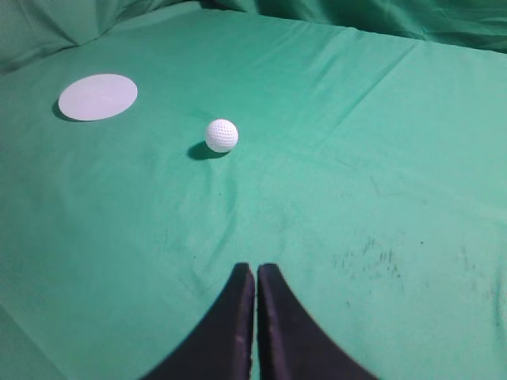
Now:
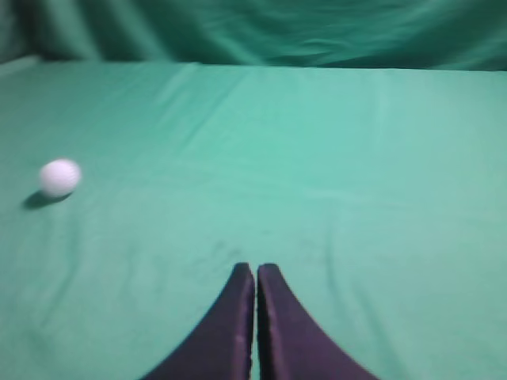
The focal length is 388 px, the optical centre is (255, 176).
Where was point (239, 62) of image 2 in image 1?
[401, 33]
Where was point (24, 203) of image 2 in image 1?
[190, 152]
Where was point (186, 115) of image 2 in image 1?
[342, 89]
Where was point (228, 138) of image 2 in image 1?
[386, 123]
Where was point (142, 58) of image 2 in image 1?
[299, 15]
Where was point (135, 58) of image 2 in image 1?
[292, 15]
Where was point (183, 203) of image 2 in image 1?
[334, 186]
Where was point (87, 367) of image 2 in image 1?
hidden
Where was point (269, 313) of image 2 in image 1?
on the gripper
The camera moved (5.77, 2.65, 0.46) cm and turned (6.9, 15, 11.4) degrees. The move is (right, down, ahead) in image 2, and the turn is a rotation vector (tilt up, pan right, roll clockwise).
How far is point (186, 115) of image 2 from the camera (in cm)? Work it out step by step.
Same point in image 1: (342, 89)
Lens distortion: small
Corrected for the turn = (342, 89) rotated by (-6.9, -15, -11.4) degrees = (225, 133)
Disparity in x = 225 - 186 = 39 px
Pixels from centre = 225 - 255 = -30 px
Depth = (focal length · move right - pixels from centre · move ahead) / disparity = (388 · 5.77 - (-30) · 0.46) / 39 = (2238.76 - (-13.8)) / 39 = 2252.56 / 39 = 57.8 cm
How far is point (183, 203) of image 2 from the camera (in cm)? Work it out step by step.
Same point in image 1: (334, 186)
Lens distortion: small
Corrected for the turn = (334, 186) rotated by (-6.9, -15, -11.4) degrees = (237, 227)
Disparity in x = 237 - 183 = 54 px
Pixels from centre = 237 - 255 = -18 px
Depth = (focal length · move right - pixels from centre · move ahead) / disparity = (388 · 5.77 - (-18) · 0.46) / 54 = (2238.76 - (-8.28)) / 54 = 2247.04 / 54 = 41.6 cm
